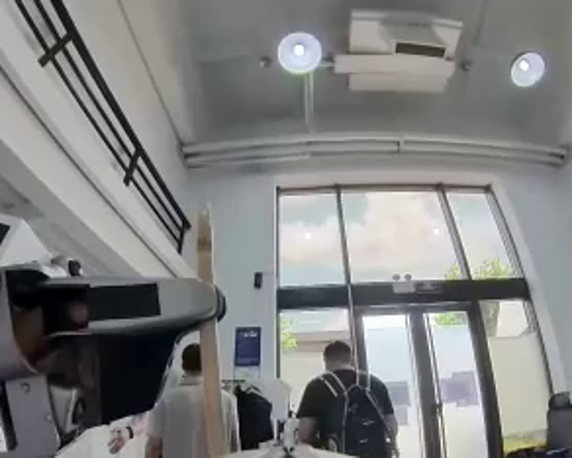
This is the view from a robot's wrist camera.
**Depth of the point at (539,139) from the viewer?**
Approximately 450.8 cm.

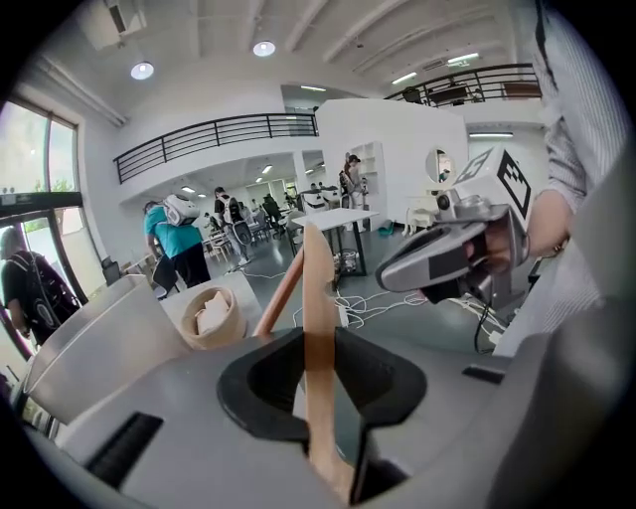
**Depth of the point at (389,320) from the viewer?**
Approximately 115.2 cm.

